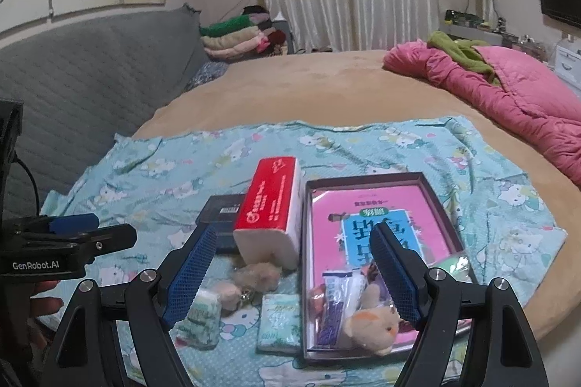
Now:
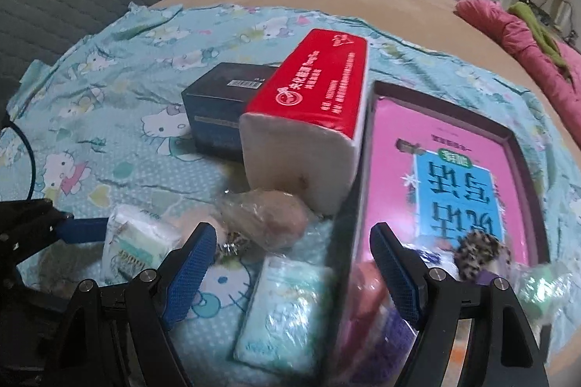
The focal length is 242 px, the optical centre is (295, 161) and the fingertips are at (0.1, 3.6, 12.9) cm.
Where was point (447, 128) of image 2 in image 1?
[367, 193]
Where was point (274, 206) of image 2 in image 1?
[260, 270]
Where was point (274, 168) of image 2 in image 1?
[256, 252]
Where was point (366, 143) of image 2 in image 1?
[304, 226]
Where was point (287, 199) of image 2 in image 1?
[266, 265]
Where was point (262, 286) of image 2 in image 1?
[264, 309]
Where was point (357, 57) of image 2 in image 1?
[287, 178]
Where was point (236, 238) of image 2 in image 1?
[247, 292]
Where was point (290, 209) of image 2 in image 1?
[268, 269]
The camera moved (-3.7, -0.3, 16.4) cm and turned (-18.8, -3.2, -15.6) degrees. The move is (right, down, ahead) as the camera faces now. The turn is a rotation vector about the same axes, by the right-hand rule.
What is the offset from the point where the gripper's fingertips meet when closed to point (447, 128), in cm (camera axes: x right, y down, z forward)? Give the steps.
Match in image 1: (367, 193)
Lens distortion: too large to triangulate
Depth ≈ 25.6 cm
Right of the camera ≈ 19.1 cm
Down from the camera ≈ -4.1 cm
Offset = (right, down, depth) - fingertips = (19.1, -4.1, 25.6) - (0.1, 3.6, 12.9) = (19.0, -7.7, 12.7) cm
Between the fingers? no
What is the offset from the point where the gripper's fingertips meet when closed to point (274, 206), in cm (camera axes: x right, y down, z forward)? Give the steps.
Match in image 1: (260, 270)
Lens distortion: too large to triangulate
Depth ≈ 14.9 cm
Right of the camera = (x - centre x) · depth / focal length = (274 - 295) · 14.9 / 242 = -1.3 cm
Down from the camera = (y - centre y) · depth / focal length = (206 - 161) · 14.9 / 242 = 2.8 cm
Offset = (right, down, depth) - fingertips = (-1.3, 2.8, 14.9) - (0.1, 3.6, 12.9) = (-1.4, -0.8, 2.0) cm
Between the fingers? no
